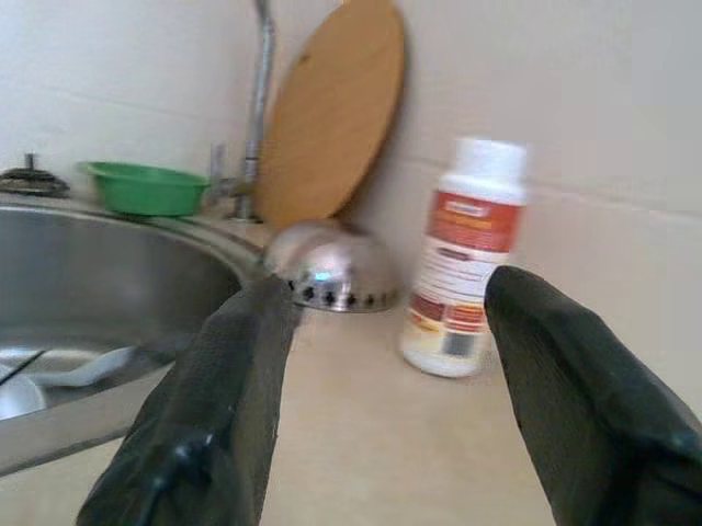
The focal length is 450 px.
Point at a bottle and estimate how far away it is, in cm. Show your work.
Location: (466, 258)
Edge pixels: (436, 375), (493, 140)
Span in pixels = sqrt((493 - 436)^2 + (375 - 140)^2) = 242 px
Actual span ≈ 13.3 cm
Depth = focal length * actual span / span in pixels = 450 * 13.3 / 242 = 24.7 cm
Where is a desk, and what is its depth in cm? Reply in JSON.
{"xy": [373, 439], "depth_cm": 19.6}
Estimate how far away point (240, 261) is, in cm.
42.2
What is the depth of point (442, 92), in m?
0.382
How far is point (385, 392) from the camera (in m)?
0.237
